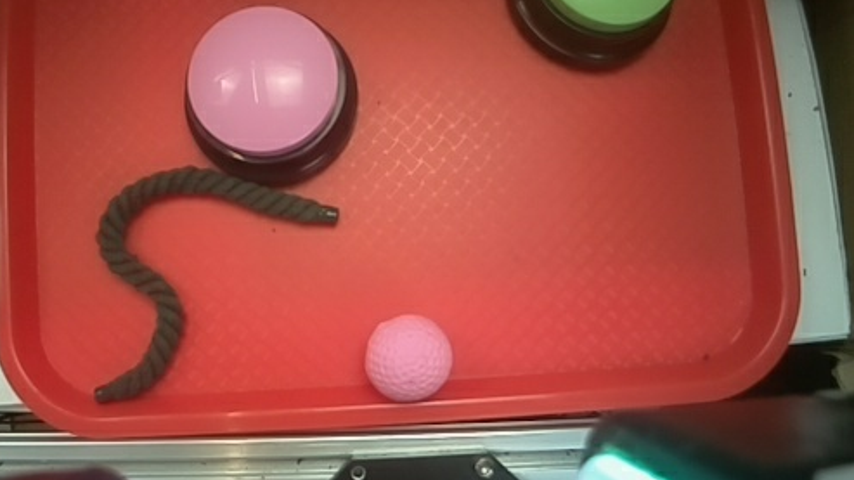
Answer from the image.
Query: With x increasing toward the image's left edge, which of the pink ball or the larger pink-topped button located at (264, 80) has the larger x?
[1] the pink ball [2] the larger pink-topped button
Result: [2]
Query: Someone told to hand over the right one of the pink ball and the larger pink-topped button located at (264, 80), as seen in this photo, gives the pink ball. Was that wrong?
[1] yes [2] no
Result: [2]
